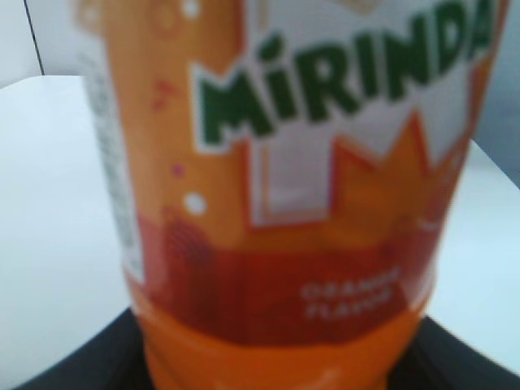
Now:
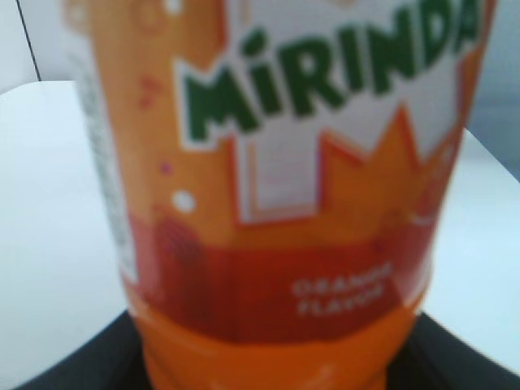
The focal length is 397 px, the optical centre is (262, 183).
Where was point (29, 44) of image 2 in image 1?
[34, 38]
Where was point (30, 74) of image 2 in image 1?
[33, 68]
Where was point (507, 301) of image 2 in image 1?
[507, 310]
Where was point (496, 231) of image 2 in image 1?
[498, 239]
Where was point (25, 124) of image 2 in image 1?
[29, 119]
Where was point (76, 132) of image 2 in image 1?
[80, 129]
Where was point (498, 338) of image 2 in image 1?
[498, 346]
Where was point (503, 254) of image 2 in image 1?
[504, 262]
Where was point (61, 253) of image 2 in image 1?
[65, 251]
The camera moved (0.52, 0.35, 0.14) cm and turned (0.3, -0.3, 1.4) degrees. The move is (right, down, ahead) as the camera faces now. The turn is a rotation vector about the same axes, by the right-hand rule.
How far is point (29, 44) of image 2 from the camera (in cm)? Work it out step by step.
In image 1: (34, 38)
Lens distortion: small
With the camera's turn undone = (34, 38) rotated by (-0.3, 0.3, -1.4) degrees = (34, 46)
Disparity in x = 34 − 29 = 5 px, too small to triangulate
Depth ≈ 56.1 cm
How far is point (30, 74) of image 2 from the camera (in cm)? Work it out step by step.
In image 1: (33, 68)
Lens distortion: small
With the camera's turn undone = (33, 68) rotated by (-0.3, 0.3, -1.4) degrees = (33, 76)
Disparity in x = 33 − 30 = 3 px, too small to triangulate
Depth ≈ 57.5 cm
